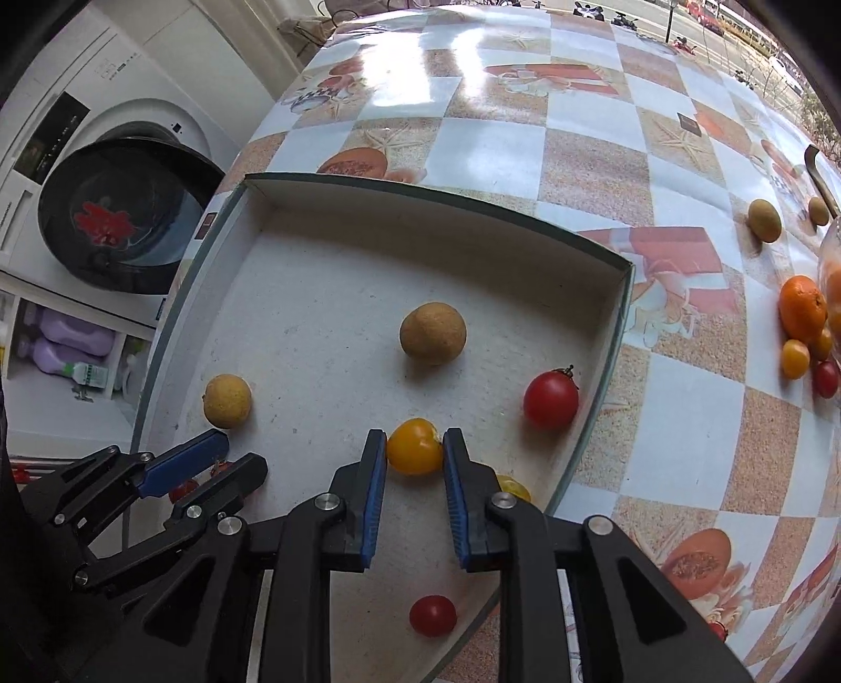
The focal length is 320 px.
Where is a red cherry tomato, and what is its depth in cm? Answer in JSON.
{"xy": [433, 617], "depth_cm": 10.1}
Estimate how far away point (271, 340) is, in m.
0.162
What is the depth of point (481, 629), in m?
0.110
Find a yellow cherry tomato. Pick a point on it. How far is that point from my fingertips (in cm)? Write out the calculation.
Where the fingertips would meet: pixel (415, 447), depth ≈ 12.9 cm
Yellow cherry tomato: pixel (413, 449), depth ≈ 11.4 cm
Ahead = object depth - fingertip depth = 11.4 - 12.9 = -1.5 cm
Right of the fingertips ≈ -0.1 cm
Down from the fingertips ≈ -0.4 cm
Straight-line distance = √(ahead² + right² + down²) = √((-1.5)² + (-0.1)² + (-0.4)²) = 1.6 cm
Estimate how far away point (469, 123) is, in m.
0.162
